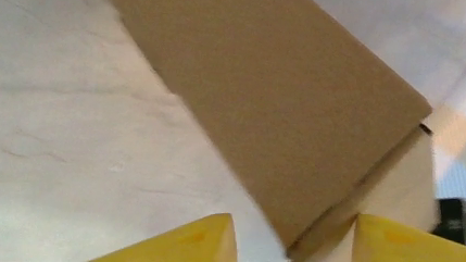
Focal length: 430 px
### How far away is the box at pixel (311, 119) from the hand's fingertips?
1.0 inches.

